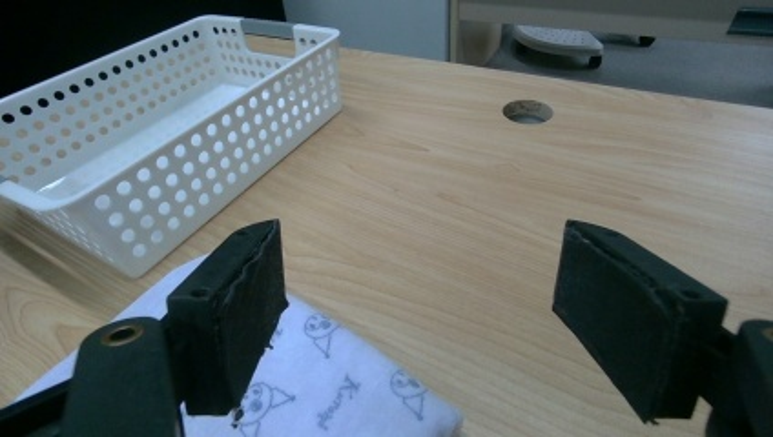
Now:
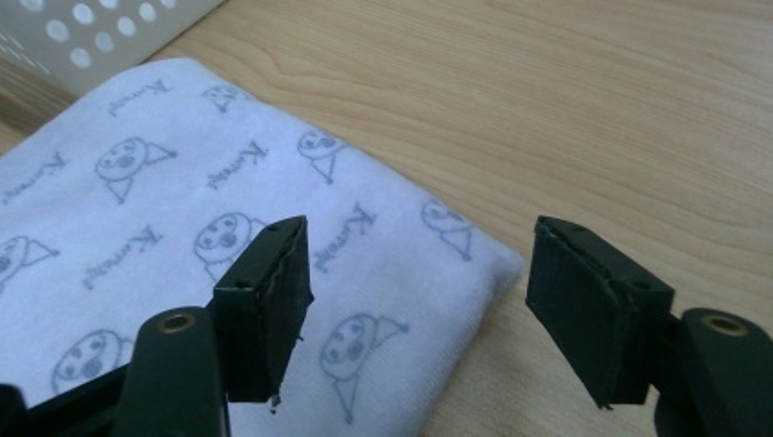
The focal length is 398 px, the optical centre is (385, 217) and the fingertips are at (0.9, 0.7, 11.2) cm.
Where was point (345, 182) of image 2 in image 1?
[338, 358]
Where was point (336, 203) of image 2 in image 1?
[332, 373]
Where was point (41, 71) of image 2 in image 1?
[105, 259]
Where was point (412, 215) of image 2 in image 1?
[384, 385]
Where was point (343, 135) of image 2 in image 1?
[335, 308]
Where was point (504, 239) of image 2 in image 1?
[452, 392]
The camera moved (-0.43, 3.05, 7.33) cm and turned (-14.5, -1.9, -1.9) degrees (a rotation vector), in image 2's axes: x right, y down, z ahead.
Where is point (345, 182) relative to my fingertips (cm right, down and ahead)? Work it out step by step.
Same point in image 1: (338, 358)
Lens distortion: small
Corrected for the turn = (338, 358) rotated by (14.5, 1.9, 1.9) degrees = (351, 250)
Parallax in y = 250 − 182 = 68 px
Pixels from centre = 250 − 217 = 33 px
Depth = (focal length × move down − pixels from centre × move ahead) ÷ parallax = (398 × 3.05 − 33 × 7.33) ÷ 68 = (1213.9 − 241.89) ÷ 68 = 972.01 ÷ 68 = 14.3 cm
Right of the camera = (x − centre x) × depth ÷ focal length = (345 − 385) × 14.3 ÷ 398 = -1.4 cm
Down from the camera = (y − centre y) × depth ÷ focal length = (182 − 217) × 14.3 ÷ 398 = -1.3 cm
Offset = (right, down, depth) − fingertips = (-1.4, -1.3, 14.3) − (0.9, 0.7, 11.2) = (-2.3, -2.0, 3.1) cm
Would the fingertips close on that exact spot? no
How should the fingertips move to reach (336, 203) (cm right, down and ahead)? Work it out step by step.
Same point in image 1: (332, 373)
Lens distortion: small
Corrected for the turn = (332, 373) rotated by (14.5, 1.9, 1.9) degrees = (345, 263)
Parallax in y = 263 − 203 = 60 px
Pixels from centre = 263 − 217 = 46 px
Depth = (focal length × move down − pixels from centre × move ahead) ÷ parallax = (398 × 3.05 − 46 × 7.33) ÷ 60 = (1213.9 − 337.18) ÷ 60 = 876.72 ÷ 60 = 14.6 cm
Right of the camera = (x − centre x) × depth ÷ focal length = (336 − 385) × 14.6 ÷ 398 = -1.8 cm
Down from the camera = (y − centre y) × depth ÷ focal length = (203 − 217) × 14.6 ÷ 398 = -0.5 cm
Offset = (right, down, depth) − fingertips = (-1.8, -0.5, 14.6) − (0.9, 0.7, 11.2) = (-2.7, -1.2, 3.4) cm
Would the fingertips close on that exact spot? no
